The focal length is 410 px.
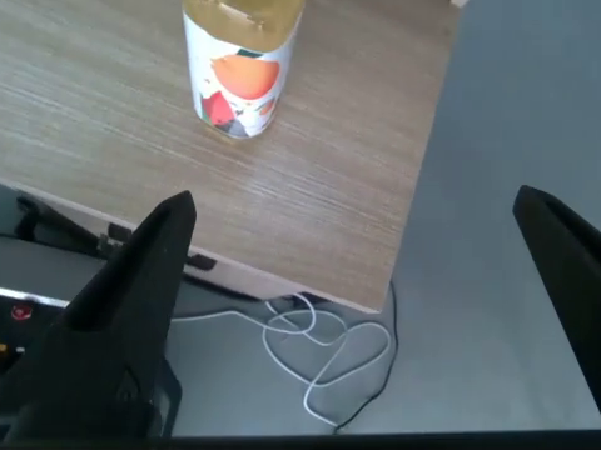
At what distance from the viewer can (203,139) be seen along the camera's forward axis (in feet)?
1.128

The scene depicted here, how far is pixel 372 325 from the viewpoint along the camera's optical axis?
120.7 centimetres

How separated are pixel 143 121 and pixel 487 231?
121.3 centimetres

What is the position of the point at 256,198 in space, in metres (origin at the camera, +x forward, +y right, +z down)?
(0.344, -0.036, -0.023)

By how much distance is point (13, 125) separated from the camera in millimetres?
314

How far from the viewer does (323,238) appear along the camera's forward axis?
351 millimetres

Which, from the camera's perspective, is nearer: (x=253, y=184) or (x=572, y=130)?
(x=253, y=184)

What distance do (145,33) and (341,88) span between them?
0.176m

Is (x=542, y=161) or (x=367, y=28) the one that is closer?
(x=367, y=28)

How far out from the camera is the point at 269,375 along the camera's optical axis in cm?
113.2

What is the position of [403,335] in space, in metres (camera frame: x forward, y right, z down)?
(1.206, 0.309, 0.329)

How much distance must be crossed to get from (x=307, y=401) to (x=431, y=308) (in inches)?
18.10

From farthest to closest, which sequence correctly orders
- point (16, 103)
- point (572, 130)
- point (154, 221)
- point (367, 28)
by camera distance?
1. point (572, 130)
2. point (367, 28)
3. point (16, 103)
4. point (154, 221)

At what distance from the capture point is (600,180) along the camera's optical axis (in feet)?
4.350

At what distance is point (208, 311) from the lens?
112.7cm

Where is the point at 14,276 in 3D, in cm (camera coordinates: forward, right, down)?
(77.3, -52.2, 9.5)

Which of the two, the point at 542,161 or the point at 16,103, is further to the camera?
the point at 542,161

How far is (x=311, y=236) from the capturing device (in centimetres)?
34.8

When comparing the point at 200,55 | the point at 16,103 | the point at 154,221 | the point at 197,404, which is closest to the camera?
the point at 154,221

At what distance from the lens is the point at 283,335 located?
114.3cm

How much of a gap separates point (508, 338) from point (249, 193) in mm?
1217

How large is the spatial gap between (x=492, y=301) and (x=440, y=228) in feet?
0.952

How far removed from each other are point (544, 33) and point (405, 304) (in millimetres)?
1060
